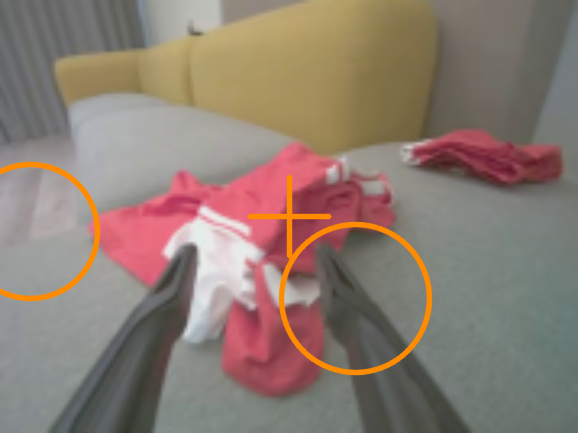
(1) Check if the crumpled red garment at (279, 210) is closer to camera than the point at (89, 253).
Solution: yep
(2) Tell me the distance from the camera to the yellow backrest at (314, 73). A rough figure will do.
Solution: around 78cm
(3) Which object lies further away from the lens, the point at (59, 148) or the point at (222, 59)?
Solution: the point at (59, 148)
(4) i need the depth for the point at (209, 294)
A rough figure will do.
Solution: around 18cm
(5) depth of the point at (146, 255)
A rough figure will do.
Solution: around 26cm
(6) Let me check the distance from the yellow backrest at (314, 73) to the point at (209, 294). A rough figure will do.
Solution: around 74cm
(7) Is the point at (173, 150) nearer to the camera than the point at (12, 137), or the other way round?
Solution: the point at (173, 150)
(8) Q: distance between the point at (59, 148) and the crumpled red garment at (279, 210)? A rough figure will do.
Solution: around 280cm
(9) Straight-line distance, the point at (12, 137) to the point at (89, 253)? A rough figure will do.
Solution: around 347cm
